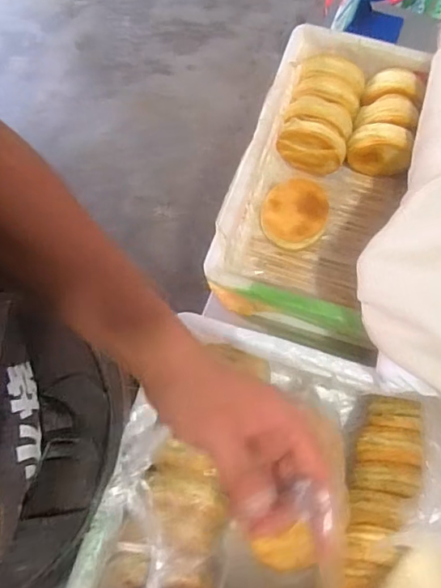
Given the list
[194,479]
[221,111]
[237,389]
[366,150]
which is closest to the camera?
[237,389]

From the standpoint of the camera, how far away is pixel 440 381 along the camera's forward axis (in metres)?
0.438

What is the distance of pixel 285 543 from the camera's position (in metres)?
0.516

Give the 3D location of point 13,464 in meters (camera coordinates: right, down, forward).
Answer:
(-0.123, 0.100, 0.357)

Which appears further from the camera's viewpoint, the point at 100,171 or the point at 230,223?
the point at 100,171

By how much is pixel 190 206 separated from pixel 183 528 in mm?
1208

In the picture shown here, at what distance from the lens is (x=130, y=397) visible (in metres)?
0.548

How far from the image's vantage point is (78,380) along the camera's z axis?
1.504 feet

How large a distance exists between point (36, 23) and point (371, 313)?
2017 millimetres

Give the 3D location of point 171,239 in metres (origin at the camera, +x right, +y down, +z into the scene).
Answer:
(-0.140, -0.182, 1.616)

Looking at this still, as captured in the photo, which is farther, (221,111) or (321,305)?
(221,111)

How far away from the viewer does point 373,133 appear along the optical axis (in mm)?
648

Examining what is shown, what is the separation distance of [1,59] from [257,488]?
2092mm

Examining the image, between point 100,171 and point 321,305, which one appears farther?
point 100,171

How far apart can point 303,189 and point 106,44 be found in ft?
5.063

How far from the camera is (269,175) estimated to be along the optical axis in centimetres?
77.4

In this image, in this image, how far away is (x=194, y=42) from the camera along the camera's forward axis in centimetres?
186.1

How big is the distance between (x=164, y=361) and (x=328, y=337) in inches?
14.33

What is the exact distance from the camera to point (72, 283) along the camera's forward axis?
1.305 ft

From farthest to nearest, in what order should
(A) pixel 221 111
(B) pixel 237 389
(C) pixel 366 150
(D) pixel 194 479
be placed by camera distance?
(A) pixel 221 111
(C) pixel 366 150
(D) pixel 194 479
(B) pixel 237 389

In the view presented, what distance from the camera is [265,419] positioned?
0.342m

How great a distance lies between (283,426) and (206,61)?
1764 mm

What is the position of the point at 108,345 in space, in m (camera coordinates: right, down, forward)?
(-0.075, 0.032, 0.386)
